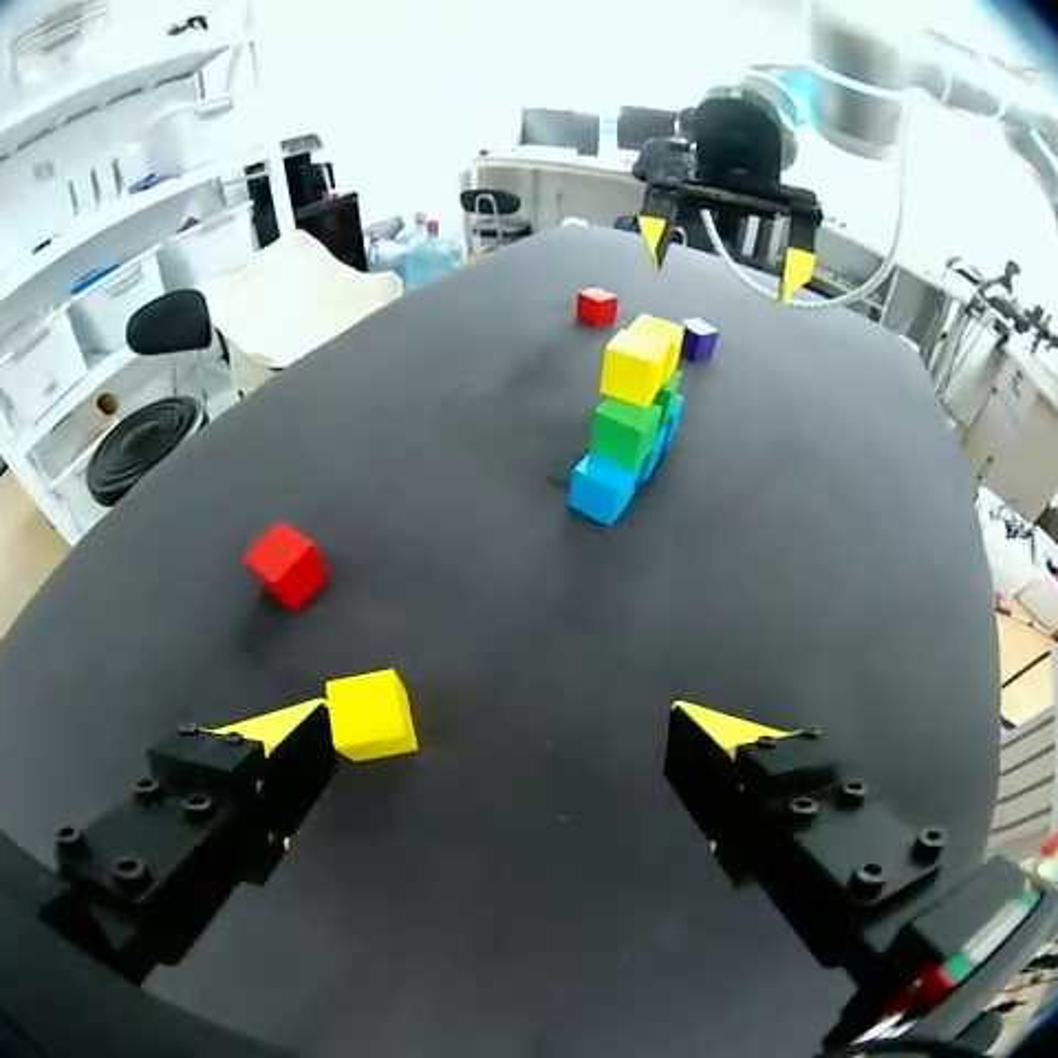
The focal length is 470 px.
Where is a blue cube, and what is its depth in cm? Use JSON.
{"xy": [600, 486], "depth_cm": 25.1}
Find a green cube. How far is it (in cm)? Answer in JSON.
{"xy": [624, 428], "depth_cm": 23.7}
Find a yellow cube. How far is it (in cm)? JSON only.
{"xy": [371, 715], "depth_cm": 17.3}
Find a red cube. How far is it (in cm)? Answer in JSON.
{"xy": [292, 571], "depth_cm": 22.2}
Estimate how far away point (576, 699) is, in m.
0.21
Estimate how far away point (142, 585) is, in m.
0.24
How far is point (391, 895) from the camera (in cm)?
14.8
